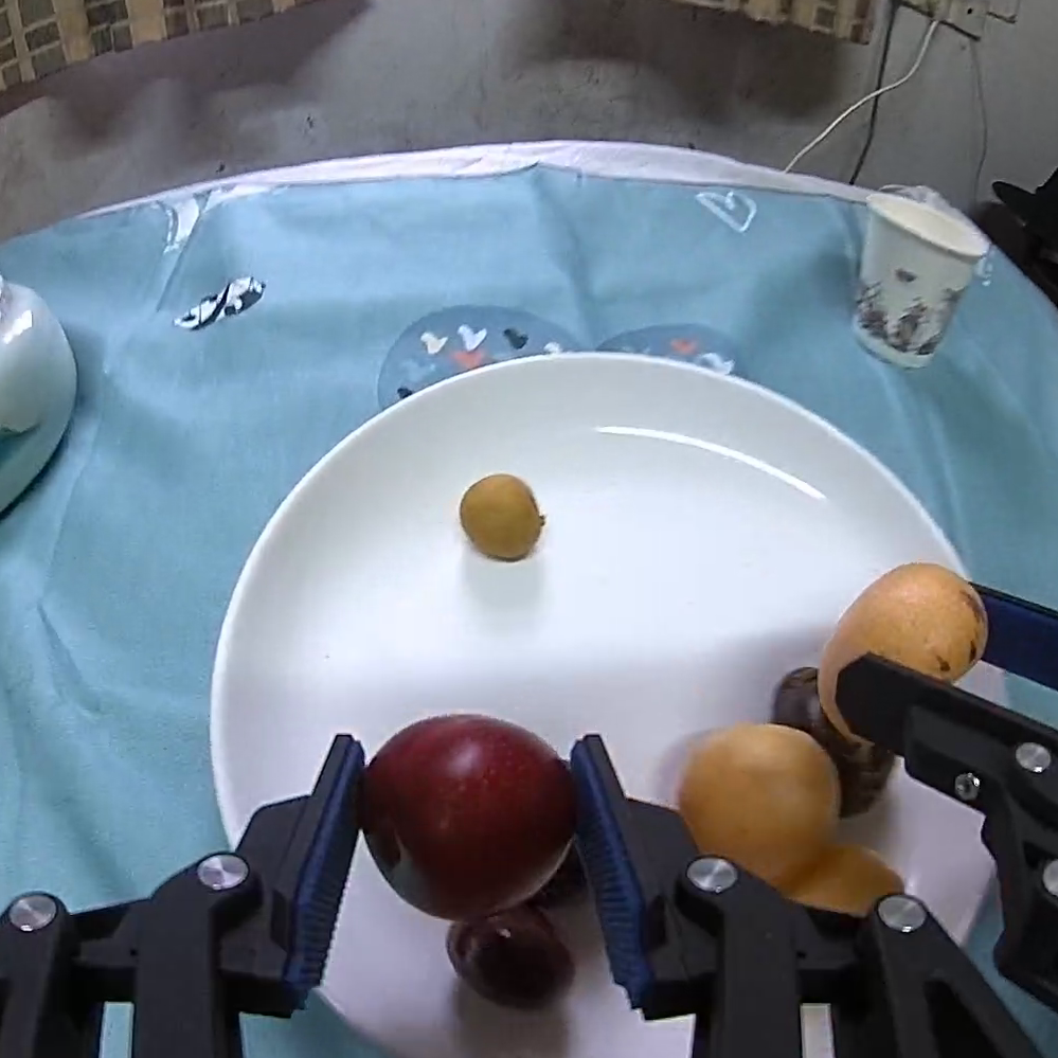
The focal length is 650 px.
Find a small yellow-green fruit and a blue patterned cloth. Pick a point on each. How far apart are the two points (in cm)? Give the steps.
Small yellow-green fruit: pixel (505, 517), depth ≈ 21.2 cm
Blue patterned cloth: pixel (40, 653), depth ≈ 20.5 cm
Difference across the image ≈ 17.8 cm
Depth difference = 21.2 − 20.5 = 0.7 cm
Distance = √(difference across the image² + depth difference²) = √(17.8² + 0.7²) = 17.8 cm
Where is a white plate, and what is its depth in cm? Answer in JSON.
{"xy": [571, 420], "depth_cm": 23.8}
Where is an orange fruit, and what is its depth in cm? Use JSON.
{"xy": [759, 787], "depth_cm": 14.4}
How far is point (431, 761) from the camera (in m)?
0.107
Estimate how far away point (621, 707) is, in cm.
19.6
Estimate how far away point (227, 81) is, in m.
0.632
